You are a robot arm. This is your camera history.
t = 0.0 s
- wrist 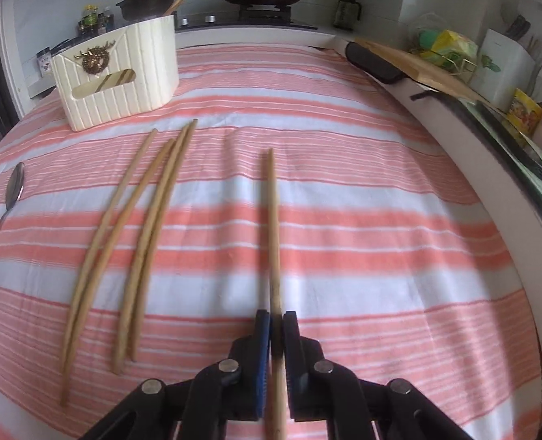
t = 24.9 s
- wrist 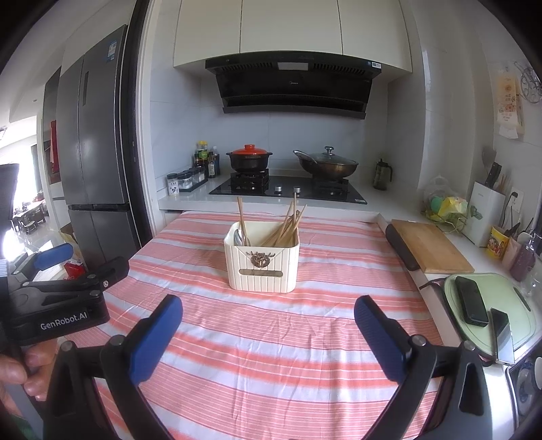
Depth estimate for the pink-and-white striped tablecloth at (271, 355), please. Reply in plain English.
Around 329mm.
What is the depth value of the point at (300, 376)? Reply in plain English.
It's about 290mm away.
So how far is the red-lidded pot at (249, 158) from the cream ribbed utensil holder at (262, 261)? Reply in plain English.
approx 735mm
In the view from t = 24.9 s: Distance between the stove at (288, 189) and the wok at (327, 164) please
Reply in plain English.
Looks like 236mm.
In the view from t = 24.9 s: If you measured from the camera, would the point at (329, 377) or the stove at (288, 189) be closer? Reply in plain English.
The point at (329, 377) is closest.
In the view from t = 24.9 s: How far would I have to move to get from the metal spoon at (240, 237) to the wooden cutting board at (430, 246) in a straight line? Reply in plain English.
Looks like 585mm.
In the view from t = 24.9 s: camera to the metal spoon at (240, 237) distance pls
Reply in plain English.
529mm, roughly.
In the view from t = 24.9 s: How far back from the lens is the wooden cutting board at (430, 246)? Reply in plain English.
I'd estimate 506mm.
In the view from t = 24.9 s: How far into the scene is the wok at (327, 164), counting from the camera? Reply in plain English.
The wok at (327, 164) sits about 914mm away.
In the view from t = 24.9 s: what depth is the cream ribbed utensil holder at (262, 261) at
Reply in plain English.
Somewhere near 436mm.
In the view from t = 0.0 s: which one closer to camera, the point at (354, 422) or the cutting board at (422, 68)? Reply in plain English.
Should be the point at (354, 422).
